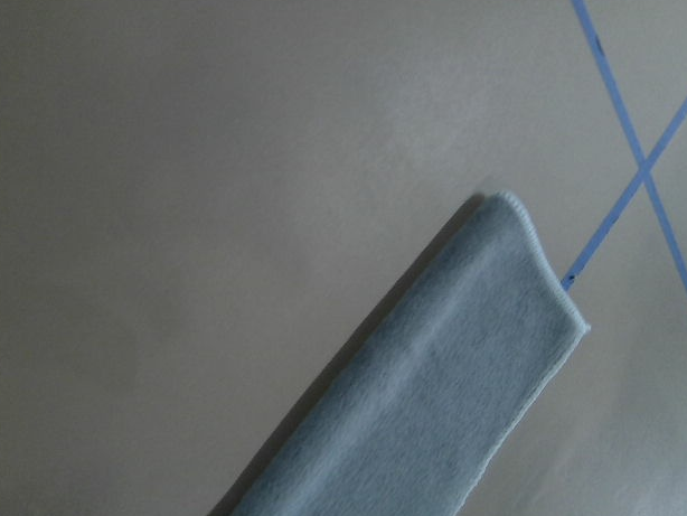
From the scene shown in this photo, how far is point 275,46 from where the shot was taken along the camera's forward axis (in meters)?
0.215

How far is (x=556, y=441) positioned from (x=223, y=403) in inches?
9.41

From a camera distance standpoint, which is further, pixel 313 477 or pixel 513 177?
pixel 513 177

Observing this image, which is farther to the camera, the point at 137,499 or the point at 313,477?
the point at 313,477

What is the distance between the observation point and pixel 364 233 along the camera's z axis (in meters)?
0.247

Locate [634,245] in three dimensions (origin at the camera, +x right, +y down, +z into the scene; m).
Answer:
(0.208, -0.009, 0.371)

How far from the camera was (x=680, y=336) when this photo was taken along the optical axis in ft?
1.381

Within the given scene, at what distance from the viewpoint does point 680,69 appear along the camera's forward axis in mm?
381

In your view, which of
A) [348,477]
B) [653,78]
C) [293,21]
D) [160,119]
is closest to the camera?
[160,119]

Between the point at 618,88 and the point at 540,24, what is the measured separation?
84 millimetres

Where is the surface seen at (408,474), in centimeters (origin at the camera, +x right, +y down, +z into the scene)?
(3.4, 11.1, 26.6)

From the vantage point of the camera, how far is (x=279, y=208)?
22.2 cm

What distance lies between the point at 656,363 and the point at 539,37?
0.881ft

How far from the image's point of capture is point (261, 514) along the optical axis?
217 mm

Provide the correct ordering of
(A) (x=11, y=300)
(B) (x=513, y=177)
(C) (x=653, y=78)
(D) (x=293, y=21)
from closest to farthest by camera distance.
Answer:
(A) (x=11, y=300), (D) (x=293, y=21), (B) (x=513, y=177), (C) (x=653, y=78)

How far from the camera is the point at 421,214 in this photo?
0.867 ft

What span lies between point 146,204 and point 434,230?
14.3cm

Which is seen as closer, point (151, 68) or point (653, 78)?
point (151, 68)

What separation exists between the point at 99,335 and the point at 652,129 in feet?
1.234

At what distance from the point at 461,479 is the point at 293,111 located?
8.46 inches

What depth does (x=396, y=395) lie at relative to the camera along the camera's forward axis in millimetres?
255

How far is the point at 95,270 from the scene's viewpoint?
0.186 m

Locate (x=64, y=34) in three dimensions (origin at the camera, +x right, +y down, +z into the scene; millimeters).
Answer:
(-94, -75, 175)
